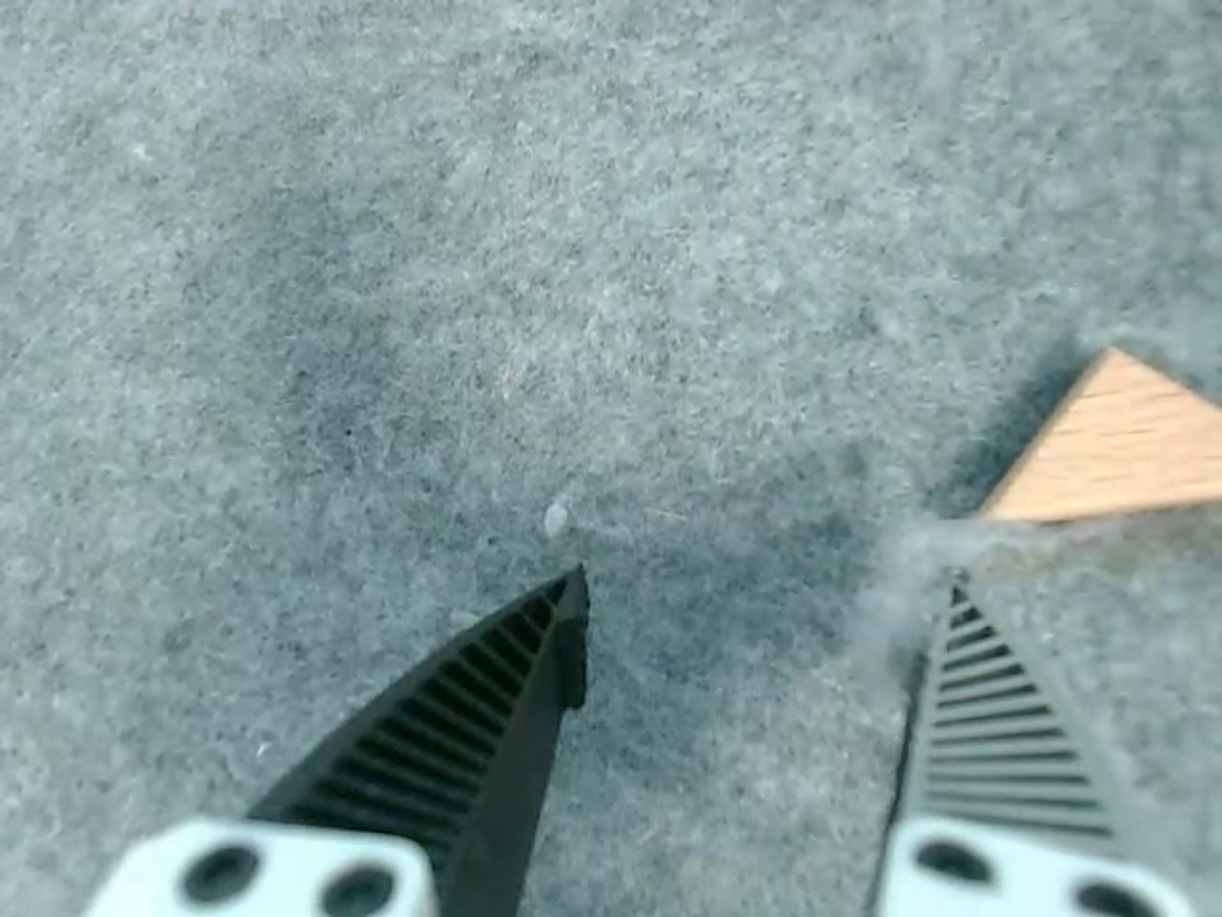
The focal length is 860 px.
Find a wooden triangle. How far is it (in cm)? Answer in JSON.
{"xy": [1117, 449], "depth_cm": 12.4}
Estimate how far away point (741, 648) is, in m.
0.139
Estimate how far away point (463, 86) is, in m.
0.176
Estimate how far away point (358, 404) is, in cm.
16.8
